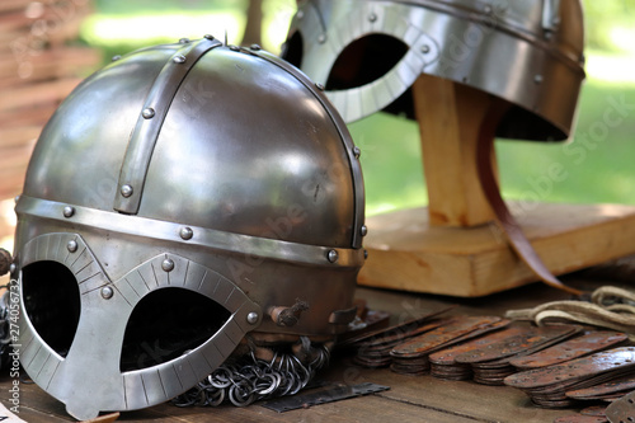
Tell me the distance between the point at (x=272, y=175) and the helmet eye opening at pixel (x=169, y=327).

6.3 inches

Need to know the nearer one: the leather strap at pixel (x=502, y=206) or the riveted metal strip at pixel (x=196, y=239).

the riveted metal strip

Report the depth value at the helmet eye opening at pixel (x=169, y=327).

36.6 inches

Tell me by how much the wooden block at pixel (x=451, y=150) is farther from the camera than the polished metal helmet at pixel (x=183, y=222).

15.2 inches

